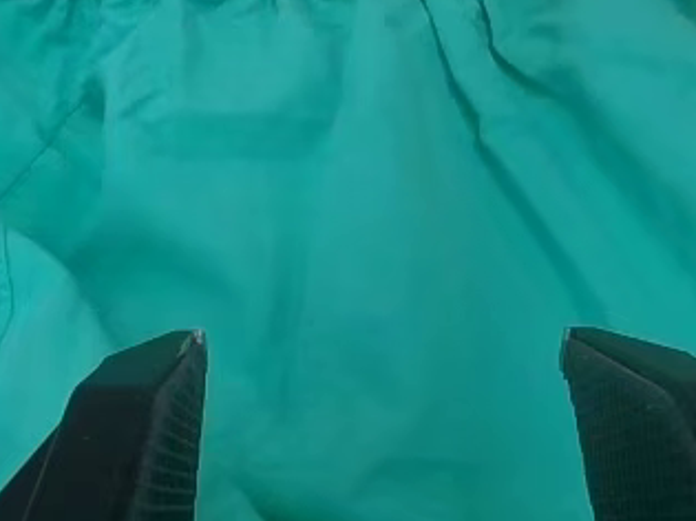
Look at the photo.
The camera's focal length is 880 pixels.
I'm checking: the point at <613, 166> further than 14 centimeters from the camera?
yes
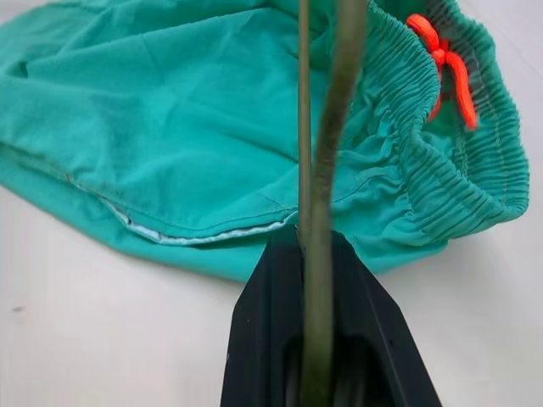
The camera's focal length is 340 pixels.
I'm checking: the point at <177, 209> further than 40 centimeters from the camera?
no
